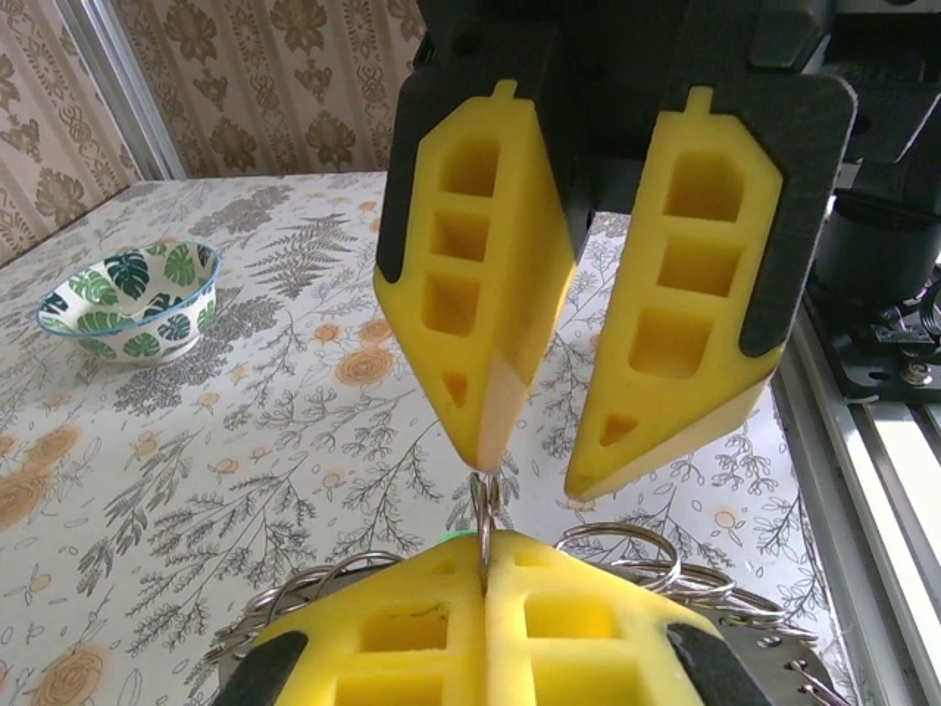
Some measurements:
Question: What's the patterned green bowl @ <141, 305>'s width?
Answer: approx. 0.118m

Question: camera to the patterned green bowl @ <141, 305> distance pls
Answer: approx. 0.454m

